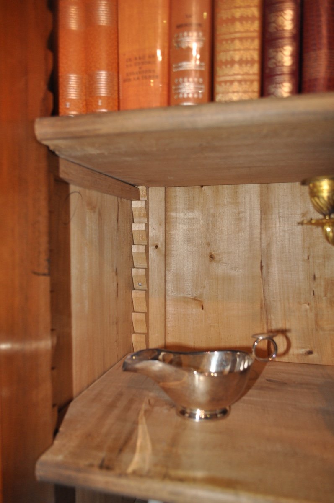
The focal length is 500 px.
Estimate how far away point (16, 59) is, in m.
0.51
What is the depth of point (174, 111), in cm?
48.8
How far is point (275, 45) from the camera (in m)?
0.52
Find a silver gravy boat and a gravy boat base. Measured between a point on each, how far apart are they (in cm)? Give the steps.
Silver gravy boat: pixel (199, 376), depth: about 58.3 cm
Gravy boat base: pixel (203, 413), depth: about 61.0 cm
Offset in the image plane: about 5.2 cm
Depth offset = 61.0 - 58.3 = 2.7 cm
Straight-line distance = sqrt(offset in the image plane^2 + depth offset^2) = sqrt(5.2^2 + 2.7^2) = 5.9 cm
